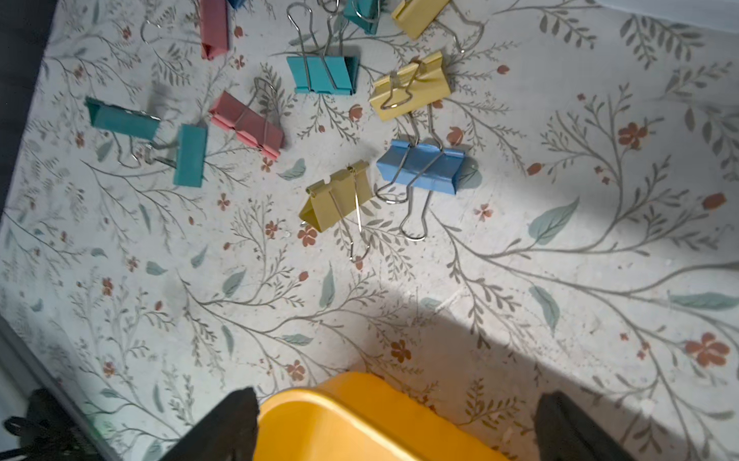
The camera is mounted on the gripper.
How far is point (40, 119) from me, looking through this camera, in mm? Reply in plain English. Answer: Point (40, 119) lies at roughly 454 mm from the camera.
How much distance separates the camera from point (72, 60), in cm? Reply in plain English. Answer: Measured from the camera, point (72, 60) is 42.6 cm away.
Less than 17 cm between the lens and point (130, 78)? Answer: no
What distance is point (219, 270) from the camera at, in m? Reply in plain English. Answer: The distance from the camera to point (219, 270) is 0.310 m.
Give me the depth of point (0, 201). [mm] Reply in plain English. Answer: The camera is separated from point (0, 201) by 504 mm.
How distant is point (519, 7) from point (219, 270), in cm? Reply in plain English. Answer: Point (219, 270) and point (519, 7) sit about 29.4 cm from each other.
